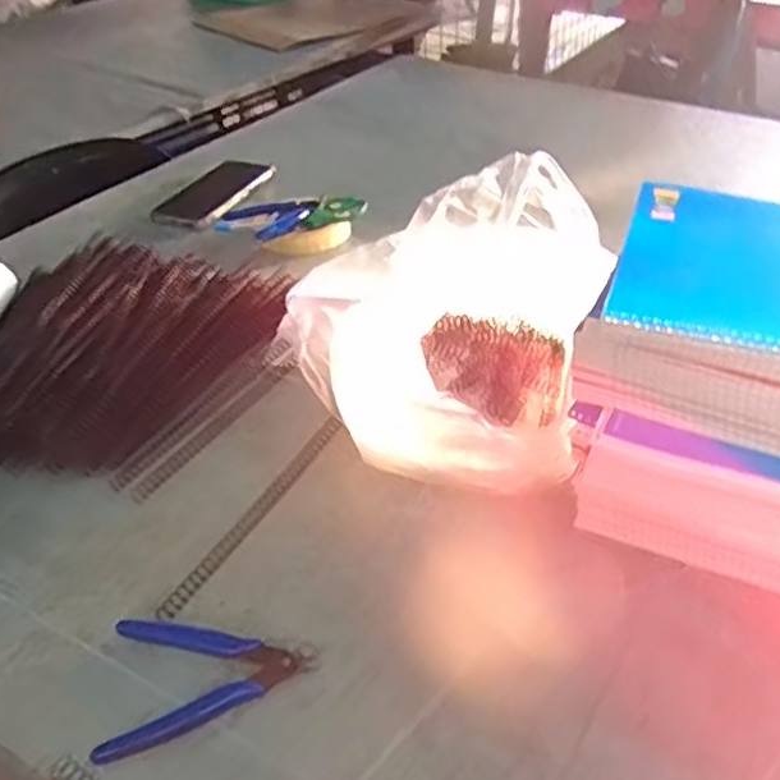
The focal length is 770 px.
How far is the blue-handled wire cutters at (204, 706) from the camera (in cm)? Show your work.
Endpoints: (90, 761), (311, 658)
True size: about 14.3 cm
Size in the image = sqrt((311 - 90)^2 + (761 - 658)^2) = 244 px
Depth = focal length * true size / size in the image = 770 * 14.3 / 244 = 45.1 cm
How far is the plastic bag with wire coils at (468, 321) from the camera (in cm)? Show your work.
Endpoints: (316, 395), (595, 218)
True size: about 27.7 cm
Size in the image = sqrt((595 - 316)^2 + (395 - 218)^2) = 330 px
Depth = focal length * true size / size in the image = 770 * 27.7 / 330 = 64.6 cm
